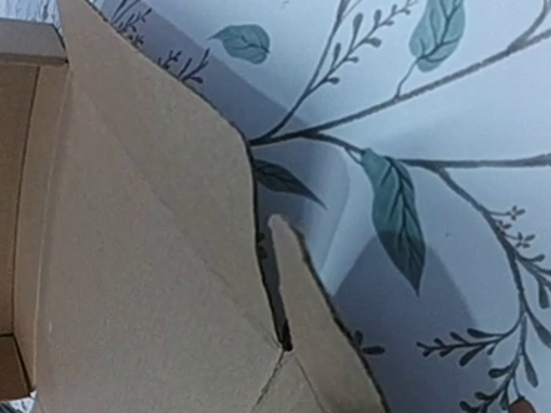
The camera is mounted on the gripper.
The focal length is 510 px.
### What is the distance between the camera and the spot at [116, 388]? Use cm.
about 21.0 centimeters

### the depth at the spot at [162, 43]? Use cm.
about 16.6 centimeters

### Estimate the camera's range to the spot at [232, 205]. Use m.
about 0.113 meters

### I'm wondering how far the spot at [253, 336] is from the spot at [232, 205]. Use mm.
about 40 millimeters

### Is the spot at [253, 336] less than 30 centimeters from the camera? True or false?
true

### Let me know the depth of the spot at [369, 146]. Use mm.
about 105 millimeters

